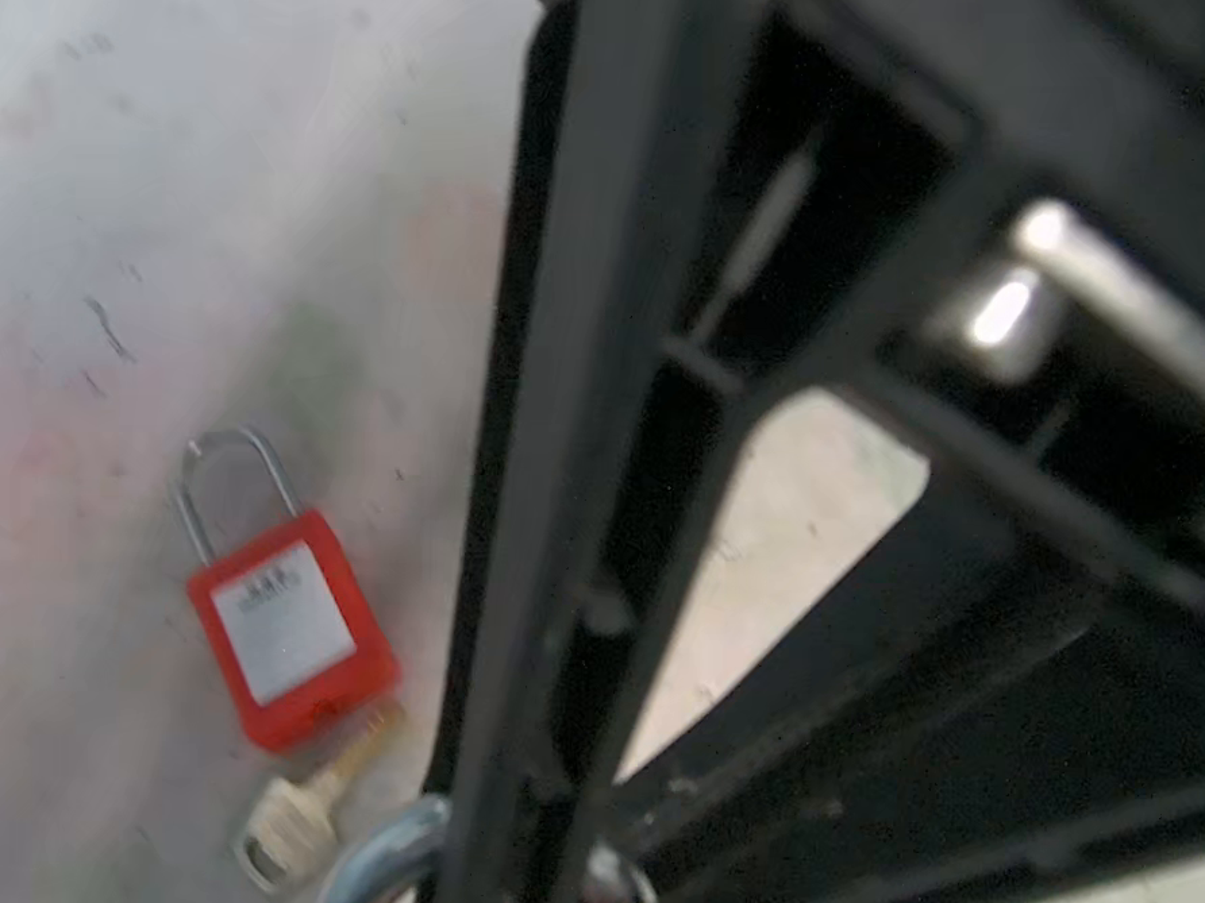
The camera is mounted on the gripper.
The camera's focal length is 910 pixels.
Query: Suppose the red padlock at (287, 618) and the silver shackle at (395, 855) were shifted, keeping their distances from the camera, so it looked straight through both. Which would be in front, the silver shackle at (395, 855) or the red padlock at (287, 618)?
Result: the silver shackle
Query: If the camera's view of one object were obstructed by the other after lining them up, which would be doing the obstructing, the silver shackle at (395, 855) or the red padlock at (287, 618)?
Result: the silver shackle
